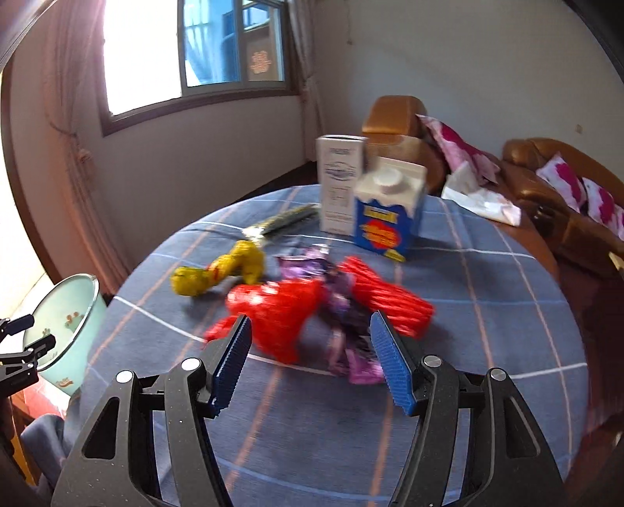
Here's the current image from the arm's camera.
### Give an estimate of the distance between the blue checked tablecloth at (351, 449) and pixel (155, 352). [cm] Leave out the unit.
18.5

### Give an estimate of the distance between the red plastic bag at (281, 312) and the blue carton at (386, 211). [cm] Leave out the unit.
16.7

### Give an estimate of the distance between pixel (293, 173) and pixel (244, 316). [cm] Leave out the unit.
231.0

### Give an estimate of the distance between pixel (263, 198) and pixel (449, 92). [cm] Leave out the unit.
232.0

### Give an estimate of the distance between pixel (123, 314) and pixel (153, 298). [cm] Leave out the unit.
4.3

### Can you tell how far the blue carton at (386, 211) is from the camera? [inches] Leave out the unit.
10.0

